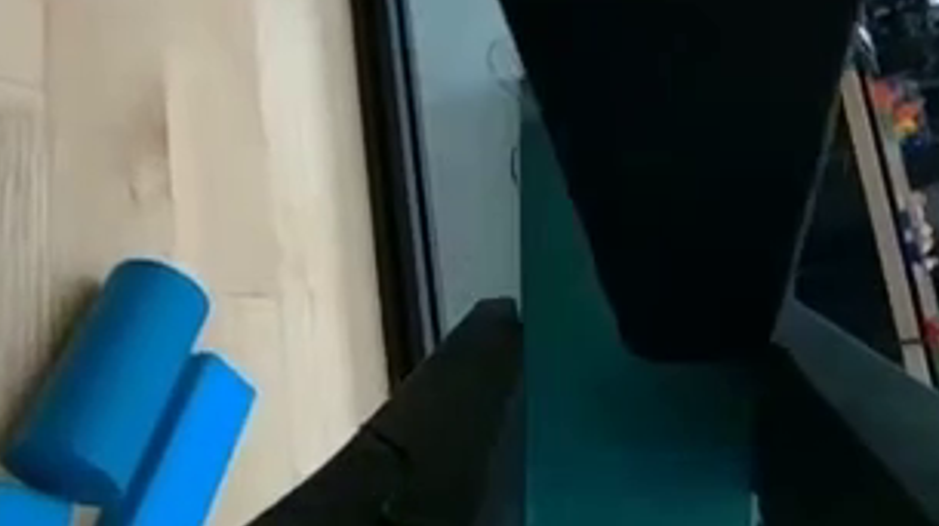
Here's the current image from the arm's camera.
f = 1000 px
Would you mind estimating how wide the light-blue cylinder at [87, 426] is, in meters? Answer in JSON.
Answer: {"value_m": 0.029}
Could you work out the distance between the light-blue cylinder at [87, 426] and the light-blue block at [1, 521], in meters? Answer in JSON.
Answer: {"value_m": 0.028}
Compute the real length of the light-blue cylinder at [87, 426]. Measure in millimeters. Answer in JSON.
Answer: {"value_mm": 66}
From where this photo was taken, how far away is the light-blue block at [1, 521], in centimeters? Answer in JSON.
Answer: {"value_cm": 23.5}
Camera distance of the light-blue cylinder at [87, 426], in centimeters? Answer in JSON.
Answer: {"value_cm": 24.8}
